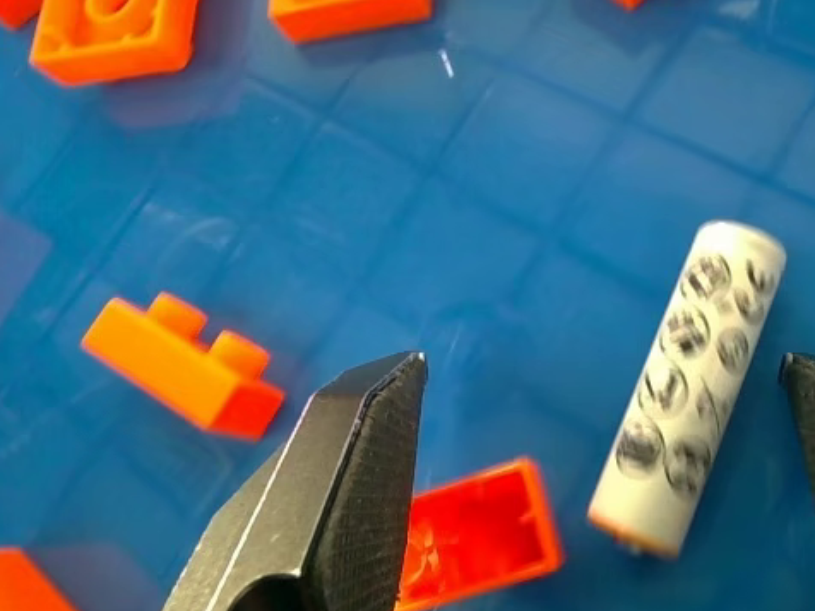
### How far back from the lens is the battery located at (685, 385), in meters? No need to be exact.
0.10 m

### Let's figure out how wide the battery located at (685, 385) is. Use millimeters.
14 mm

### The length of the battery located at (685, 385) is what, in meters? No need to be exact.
0.05 m

